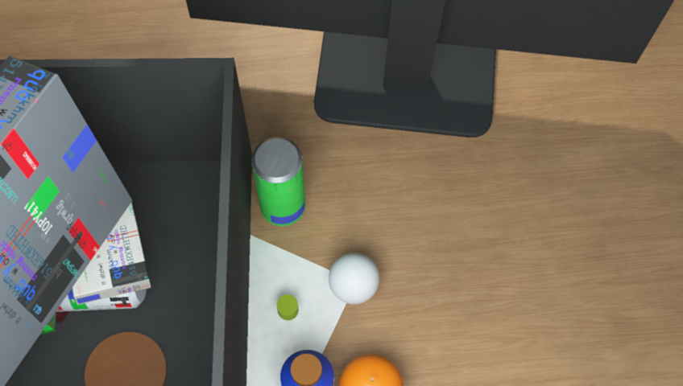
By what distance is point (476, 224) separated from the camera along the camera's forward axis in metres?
1.036

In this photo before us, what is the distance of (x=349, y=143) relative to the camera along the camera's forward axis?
1.076m

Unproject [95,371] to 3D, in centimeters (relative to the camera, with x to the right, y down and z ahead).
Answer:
(-26.6, 19.3, 95.7)

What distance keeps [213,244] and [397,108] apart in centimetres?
27.7

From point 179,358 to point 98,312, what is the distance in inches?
4.19

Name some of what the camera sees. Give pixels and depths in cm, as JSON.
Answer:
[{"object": "monitor", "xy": [455, 69], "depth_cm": 110.7}, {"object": "cap", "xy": [287, 307], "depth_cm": 97.1}]

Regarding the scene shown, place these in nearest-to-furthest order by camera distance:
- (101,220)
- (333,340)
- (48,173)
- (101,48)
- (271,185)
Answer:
(48,173), (101,220), (271,185), (333,340), (101,48)

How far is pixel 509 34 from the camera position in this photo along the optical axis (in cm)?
101.1

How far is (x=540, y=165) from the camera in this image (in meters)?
1.068

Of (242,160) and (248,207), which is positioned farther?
(248,207)

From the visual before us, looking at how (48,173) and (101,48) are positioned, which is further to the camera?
(101,48)

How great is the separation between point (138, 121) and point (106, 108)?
4.1 centimetres

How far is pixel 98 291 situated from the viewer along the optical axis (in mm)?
868

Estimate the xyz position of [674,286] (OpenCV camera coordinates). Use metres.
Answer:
(0.379, 0.107, 1.009)

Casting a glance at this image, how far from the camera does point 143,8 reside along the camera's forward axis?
45.27 inches

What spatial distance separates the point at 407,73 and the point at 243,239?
291mm

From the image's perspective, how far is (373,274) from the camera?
3.151ft

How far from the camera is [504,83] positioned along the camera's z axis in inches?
43.78
